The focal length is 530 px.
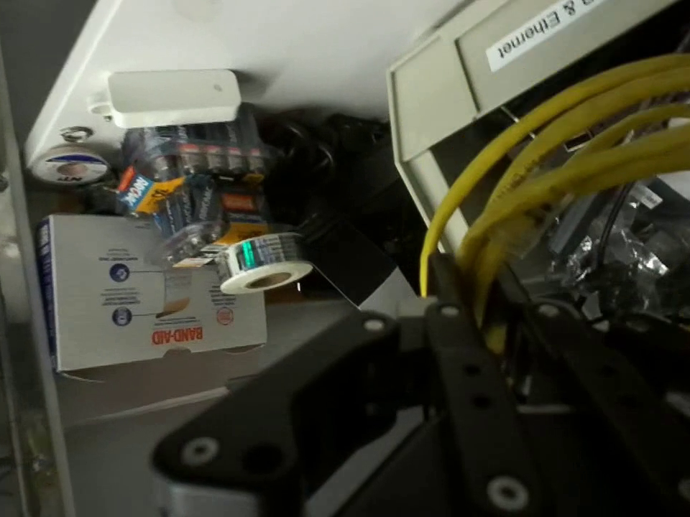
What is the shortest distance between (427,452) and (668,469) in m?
0.034

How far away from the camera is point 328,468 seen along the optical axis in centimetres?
10.5

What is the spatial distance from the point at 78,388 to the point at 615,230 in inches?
15.08

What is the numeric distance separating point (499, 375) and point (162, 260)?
33.7 centimetres

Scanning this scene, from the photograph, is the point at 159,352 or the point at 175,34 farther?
the point at 159,352

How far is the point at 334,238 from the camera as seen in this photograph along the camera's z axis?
43.8cm

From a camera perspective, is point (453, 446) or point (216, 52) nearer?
point (453, 446)

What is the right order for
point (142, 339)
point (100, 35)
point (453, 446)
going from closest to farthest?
point (453, 446)
point (100, 35)
point (142, 339)

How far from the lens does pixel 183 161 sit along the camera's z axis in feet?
1.092

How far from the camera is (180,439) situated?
0.283ft

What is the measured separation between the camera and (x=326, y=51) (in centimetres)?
32.7

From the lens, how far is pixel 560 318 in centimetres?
12.1

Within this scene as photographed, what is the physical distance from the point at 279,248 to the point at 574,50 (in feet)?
0.684

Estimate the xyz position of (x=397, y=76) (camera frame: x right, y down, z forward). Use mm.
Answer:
(30, -103, 297)

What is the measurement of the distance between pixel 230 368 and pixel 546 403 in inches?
14.34

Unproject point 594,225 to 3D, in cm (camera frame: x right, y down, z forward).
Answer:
(17.4, -2.3, 35.9)

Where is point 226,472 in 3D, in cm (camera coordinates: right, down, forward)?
(-1.8, 3.2, 8.1)

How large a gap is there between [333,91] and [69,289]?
22.0cm

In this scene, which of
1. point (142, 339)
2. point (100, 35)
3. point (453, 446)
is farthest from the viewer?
point (142, 339)

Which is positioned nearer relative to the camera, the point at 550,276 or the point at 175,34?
the point at 175,34

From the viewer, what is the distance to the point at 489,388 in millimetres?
89

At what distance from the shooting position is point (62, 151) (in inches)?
14.25

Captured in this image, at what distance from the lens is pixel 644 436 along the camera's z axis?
75 millimetres
